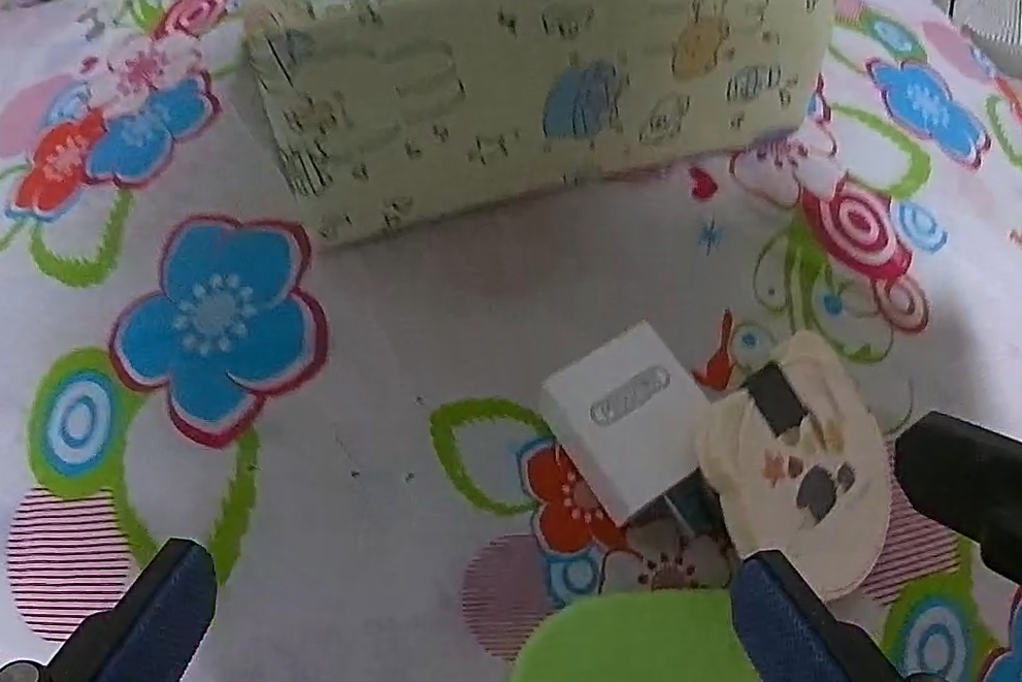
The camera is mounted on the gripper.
Operator: In the real world, how wide is the white block at pixel (626,411) (cm)? Tell me briefly.
Robot: 4.2 centimetres
Operator: How far into the scene is the white block at pixel (626,411), counting from the camera (cm)? Tell me briefly.
Robot: I'd estimate 17.1 centimetres.
